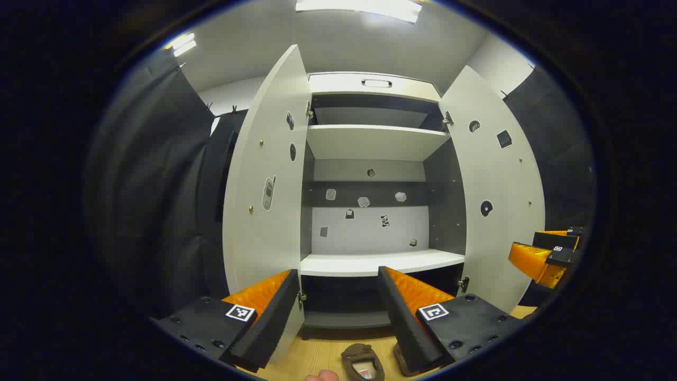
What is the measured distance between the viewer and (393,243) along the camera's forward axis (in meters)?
0.645

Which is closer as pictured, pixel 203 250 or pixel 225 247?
pixel 225 247

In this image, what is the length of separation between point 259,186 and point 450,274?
24.14 inches

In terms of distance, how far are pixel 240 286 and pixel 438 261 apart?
0.460 metres

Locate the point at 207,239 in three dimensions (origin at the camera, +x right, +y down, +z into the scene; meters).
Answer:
(-0.703, 0.281, 0.672)

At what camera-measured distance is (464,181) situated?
39.7 cm

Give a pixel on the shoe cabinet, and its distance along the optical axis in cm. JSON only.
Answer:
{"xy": [370, 159], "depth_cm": 73.1}

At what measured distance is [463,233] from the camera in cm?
39.0

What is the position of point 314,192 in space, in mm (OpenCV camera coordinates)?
(-100, -2, 705)

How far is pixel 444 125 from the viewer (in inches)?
18.19

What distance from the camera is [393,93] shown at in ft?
1.704

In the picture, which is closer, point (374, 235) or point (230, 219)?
point (230, 219)

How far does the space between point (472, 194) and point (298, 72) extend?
619mm

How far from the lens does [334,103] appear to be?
23.89 inches

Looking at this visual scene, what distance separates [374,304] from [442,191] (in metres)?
0.507

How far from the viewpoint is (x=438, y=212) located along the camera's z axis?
0.559m

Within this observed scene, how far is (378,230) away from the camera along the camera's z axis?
661mm

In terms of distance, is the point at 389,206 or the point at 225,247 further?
the point at 389,206
